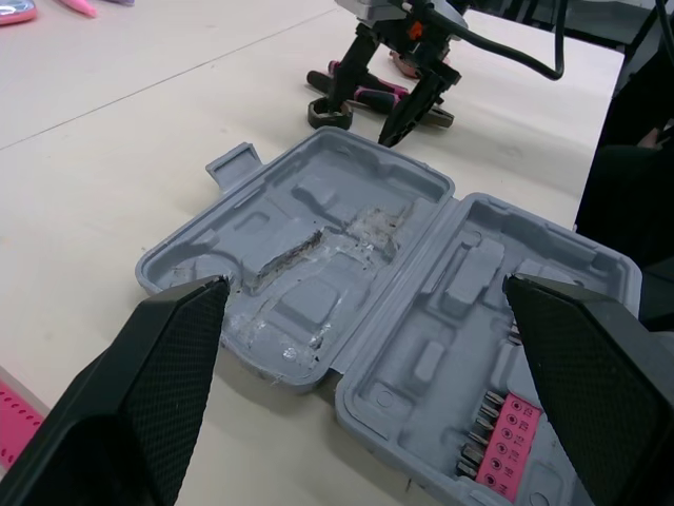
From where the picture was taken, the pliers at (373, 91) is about 420 mm away.
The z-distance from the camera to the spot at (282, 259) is 257 mm.
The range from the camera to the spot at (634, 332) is 66 mm.
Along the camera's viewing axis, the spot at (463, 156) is 380 mm out.
